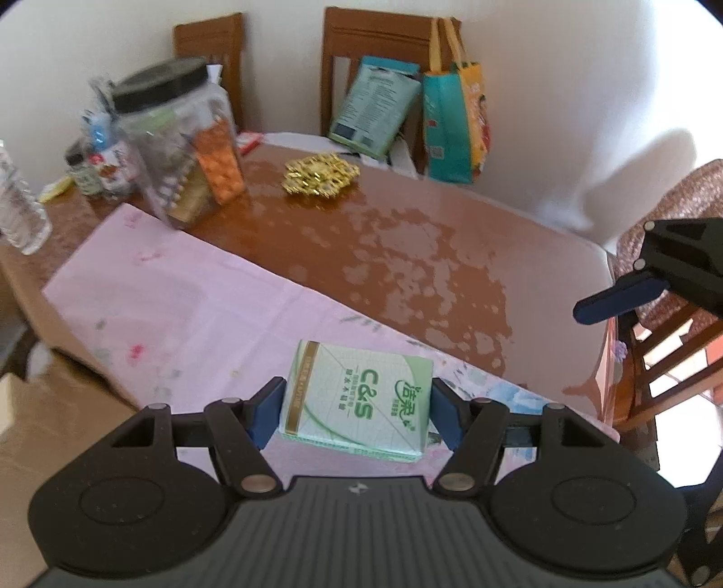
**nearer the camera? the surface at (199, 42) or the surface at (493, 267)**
the surface at (493, 267)

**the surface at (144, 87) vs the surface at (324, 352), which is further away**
the surface at (144, 87)

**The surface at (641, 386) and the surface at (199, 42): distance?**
about 170.4cm

